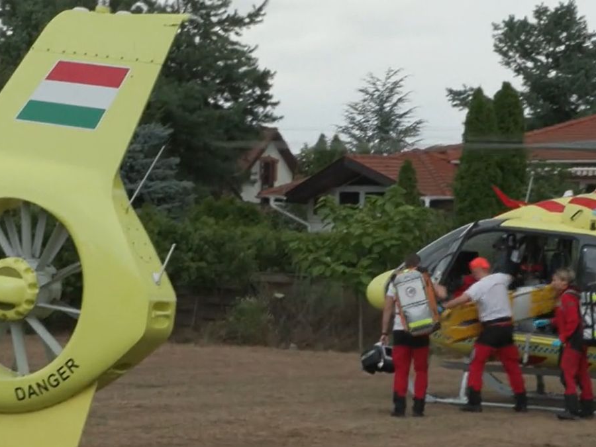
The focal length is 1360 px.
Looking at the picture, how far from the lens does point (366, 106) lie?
75.9ft

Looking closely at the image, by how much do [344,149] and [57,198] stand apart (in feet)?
7.82

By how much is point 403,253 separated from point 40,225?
14.1 m

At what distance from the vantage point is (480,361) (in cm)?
1489

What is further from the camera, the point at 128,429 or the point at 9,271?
the point at 128,429

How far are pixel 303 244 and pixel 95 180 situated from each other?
15.4 metres

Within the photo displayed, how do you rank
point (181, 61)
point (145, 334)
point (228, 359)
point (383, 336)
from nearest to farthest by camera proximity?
point (145, 334) → point (383, 336) → point (228, 359) → point (181, 61)

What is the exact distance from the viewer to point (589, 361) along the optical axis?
15.3 meters

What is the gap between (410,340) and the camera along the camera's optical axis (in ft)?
47.8

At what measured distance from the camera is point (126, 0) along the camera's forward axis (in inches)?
1661

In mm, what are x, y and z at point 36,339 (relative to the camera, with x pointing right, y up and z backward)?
(-4469, -1977, -23225)

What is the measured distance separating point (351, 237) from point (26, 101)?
14179mm

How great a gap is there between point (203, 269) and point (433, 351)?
15.8 ft

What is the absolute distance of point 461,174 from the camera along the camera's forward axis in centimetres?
2936

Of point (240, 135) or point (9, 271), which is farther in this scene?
point (240, 135)

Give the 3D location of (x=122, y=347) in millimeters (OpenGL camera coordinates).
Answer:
(-1184, -842, -9201)

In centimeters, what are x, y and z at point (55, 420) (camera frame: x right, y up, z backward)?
(-170, -138, -953)

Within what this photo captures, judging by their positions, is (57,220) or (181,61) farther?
(181,61)

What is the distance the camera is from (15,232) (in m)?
9.89

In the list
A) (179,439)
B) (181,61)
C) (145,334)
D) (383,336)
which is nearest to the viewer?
(145,334)

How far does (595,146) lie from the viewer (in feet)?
40.0

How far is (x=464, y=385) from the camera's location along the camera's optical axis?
15764 mm

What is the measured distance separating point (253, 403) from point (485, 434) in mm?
3213
